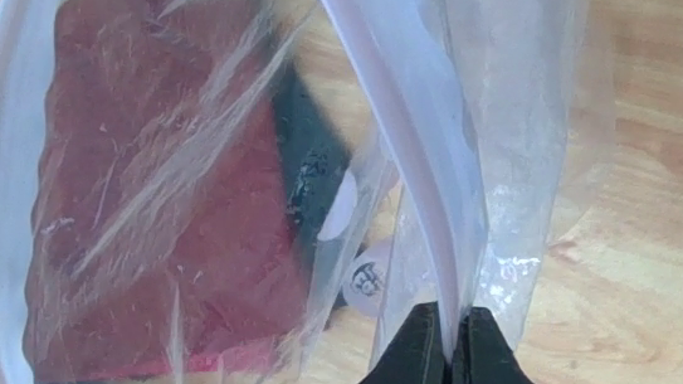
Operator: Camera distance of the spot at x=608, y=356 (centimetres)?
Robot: Roughly 38.8 cm
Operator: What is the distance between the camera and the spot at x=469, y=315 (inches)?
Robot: Roughly 5.3 in
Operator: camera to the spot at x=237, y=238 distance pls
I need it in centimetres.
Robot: Roughly 43.6 cm
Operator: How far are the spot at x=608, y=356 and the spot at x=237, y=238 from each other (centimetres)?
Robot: Roughly 20.0 cm
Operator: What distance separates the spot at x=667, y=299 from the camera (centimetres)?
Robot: Roughly 36.5 cm
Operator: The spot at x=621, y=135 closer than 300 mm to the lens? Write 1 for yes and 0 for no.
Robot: 0
